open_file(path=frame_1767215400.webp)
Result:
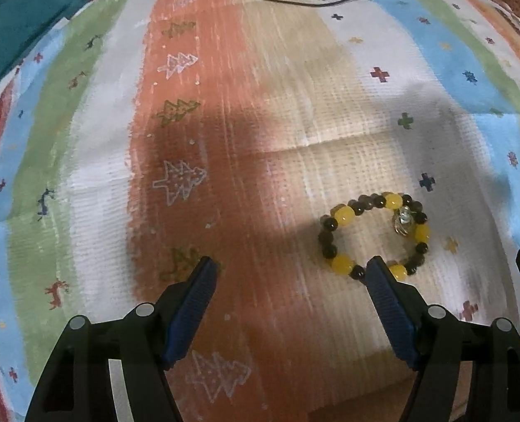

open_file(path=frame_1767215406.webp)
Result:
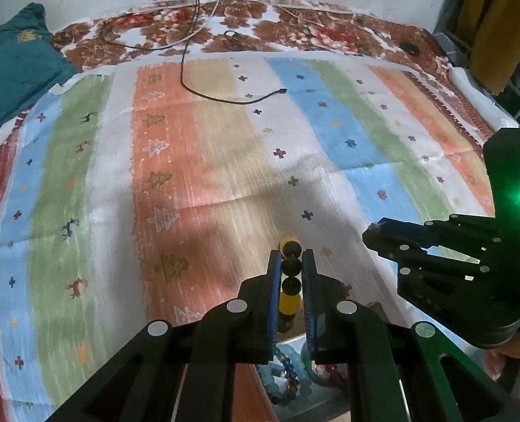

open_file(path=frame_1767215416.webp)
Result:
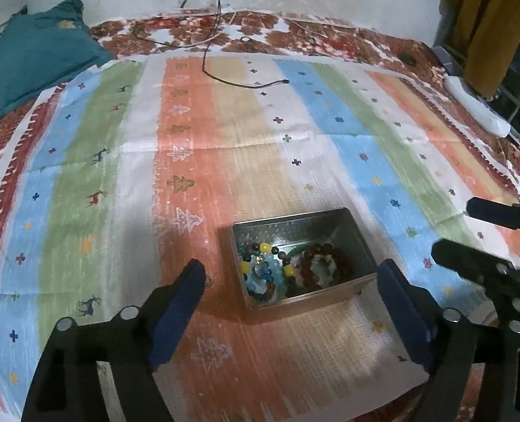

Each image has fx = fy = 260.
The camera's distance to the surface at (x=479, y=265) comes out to 4 inches.
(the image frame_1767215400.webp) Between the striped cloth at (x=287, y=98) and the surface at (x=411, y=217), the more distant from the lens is the striped cloth at (x=287, y=98).
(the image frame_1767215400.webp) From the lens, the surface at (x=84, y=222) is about 7 inches away.
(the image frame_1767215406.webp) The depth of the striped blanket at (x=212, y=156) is 15 inches.
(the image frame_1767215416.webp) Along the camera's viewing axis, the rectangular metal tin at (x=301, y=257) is 12 inches out.
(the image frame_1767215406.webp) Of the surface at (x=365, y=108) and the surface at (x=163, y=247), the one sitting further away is the surface at (x=365, y=108).
